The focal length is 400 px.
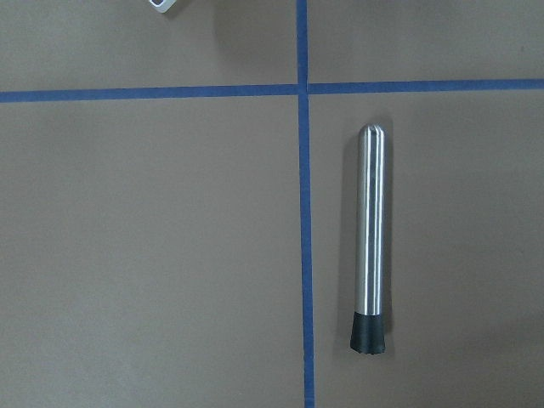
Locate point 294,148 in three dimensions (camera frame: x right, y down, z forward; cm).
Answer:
(2.1, -5.5, 37.4)

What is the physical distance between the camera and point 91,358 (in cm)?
39.1

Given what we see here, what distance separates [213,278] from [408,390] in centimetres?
22.3

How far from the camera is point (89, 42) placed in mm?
367

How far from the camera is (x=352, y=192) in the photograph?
37.7 cm

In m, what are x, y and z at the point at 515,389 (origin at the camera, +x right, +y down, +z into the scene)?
(0.243, 0.184, 0.393)

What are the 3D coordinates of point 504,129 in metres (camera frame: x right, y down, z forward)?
(0.219, -0.073, 0.373)

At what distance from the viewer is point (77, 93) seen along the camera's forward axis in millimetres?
370

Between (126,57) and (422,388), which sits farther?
(422,388)

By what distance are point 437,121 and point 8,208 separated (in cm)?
41.8

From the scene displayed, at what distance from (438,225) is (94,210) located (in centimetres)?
33.0

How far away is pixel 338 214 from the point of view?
37.9 cm

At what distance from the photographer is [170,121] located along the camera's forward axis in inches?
14.66

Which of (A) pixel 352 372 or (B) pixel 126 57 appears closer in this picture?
(B) pixel 126 57

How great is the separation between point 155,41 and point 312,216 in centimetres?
22.0

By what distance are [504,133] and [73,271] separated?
1.421ft

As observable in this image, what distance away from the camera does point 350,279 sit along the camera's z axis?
0.38 meters

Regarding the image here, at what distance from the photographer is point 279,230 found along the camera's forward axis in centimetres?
38.0

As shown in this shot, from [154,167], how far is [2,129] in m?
0.15

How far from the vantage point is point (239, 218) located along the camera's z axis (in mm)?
379
